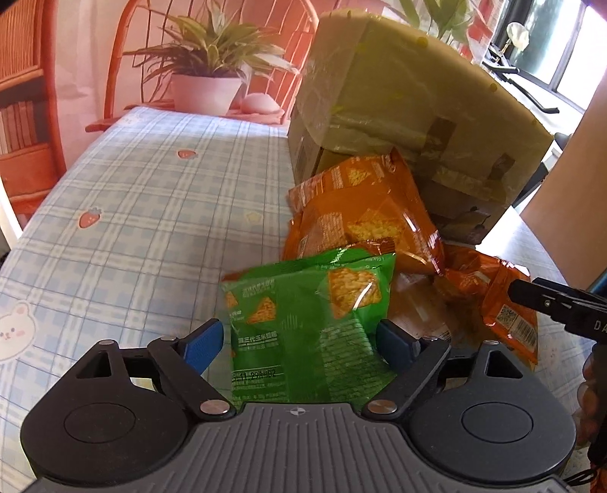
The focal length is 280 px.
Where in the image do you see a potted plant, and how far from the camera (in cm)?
[205, 87], 45.7 cm

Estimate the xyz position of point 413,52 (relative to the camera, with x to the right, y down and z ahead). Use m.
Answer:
(0.095, -0.167, 0.175)

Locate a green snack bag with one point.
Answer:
(311,322)

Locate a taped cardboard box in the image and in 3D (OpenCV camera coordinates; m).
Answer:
(410,114), at (0.102, -0.129, 0.220)

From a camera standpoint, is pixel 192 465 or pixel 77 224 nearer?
pixel 192 465

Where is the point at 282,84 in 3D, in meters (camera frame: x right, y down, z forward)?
(-0.033, -0.356, 0.512)

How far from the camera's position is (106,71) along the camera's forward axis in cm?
34.7

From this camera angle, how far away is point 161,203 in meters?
0.262

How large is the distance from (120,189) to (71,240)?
0.086 metres

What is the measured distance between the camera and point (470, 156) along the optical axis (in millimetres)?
253

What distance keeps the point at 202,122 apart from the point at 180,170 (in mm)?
163

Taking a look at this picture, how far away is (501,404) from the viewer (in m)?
0.051

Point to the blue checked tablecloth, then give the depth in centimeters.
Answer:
[133, 212], 24.3 centimeters

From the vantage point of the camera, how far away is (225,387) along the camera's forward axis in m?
0.167

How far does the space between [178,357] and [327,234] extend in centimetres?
14.5

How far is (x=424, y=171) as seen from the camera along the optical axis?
26.4 cm

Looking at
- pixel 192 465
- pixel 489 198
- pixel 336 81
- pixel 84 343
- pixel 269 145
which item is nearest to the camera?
pixel 192 465

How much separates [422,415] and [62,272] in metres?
0.260

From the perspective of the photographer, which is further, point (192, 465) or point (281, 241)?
point (281, 241)

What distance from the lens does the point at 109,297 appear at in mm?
181

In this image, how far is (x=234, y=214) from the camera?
0.278m

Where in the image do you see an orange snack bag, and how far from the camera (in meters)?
(364, 212), 0.202 meters
